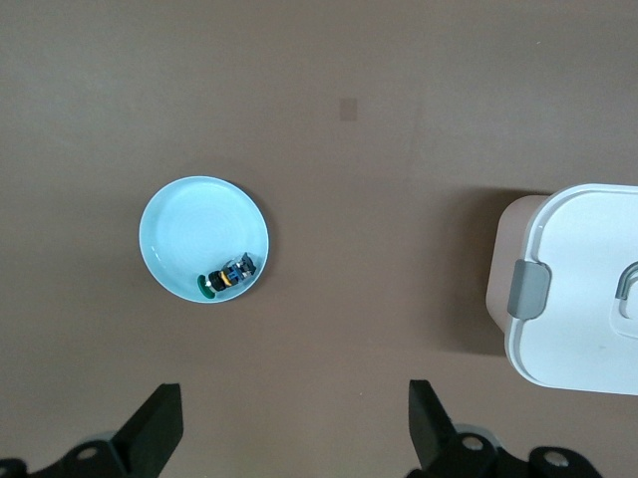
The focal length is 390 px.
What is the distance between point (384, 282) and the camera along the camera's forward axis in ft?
1.891

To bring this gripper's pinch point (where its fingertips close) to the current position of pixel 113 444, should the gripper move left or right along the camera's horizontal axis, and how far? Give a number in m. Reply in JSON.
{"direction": "left", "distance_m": 0.050}

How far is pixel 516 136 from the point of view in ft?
1.740

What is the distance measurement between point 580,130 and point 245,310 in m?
0.541

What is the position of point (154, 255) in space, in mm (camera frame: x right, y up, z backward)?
(-247, -18, -566)

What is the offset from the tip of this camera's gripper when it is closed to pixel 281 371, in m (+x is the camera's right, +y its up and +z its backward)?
(-0.054, -0.141, -0.445)

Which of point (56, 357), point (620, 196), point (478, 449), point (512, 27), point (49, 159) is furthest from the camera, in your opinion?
point (56, 357)

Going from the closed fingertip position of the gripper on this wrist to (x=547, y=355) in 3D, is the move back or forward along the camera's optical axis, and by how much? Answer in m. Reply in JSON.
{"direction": "forward", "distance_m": 0.266}

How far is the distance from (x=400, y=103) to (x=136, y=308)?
49.3 cm

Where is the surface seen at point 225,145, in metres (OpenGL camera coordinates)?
(-0.134, 0.136, -0.539)

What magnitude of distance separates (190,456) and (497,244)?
1.952 feet

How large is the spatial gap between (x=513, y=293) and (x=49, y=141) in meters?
0.641

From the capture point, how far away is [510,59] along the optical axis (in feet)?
1.672

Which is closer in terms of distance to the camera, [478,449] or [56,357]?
[478,449]

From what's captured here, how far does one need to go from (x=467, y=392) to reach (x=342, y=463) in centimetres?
23.8

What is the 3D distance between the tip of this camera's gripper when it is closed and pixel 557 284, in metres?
0.362

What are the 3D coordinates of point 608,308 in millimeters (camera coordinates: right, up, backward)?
(311, -70, -415)

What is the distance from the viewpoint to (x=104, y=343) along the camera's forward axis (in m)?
0.603

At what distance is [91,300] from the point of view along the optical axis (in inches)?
23.18

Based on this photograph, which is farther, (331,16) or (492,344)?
(492,344)

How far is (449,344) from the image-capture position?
596mm

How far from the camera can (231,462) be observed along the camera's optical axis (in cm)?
64.5

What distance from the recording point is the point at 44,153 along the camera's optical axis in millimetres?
544

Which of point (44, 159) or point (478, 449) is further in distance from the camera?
point (44, 159)

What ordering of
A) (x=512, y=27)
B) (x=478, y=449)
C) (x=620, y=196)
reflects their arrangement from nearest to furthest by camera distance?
(x=478, y=449), (x=620, y=196), (x=512, y=27)

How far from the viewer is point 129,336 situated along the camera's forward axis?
1.969ft

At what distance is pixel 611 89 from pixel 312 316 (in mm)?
520
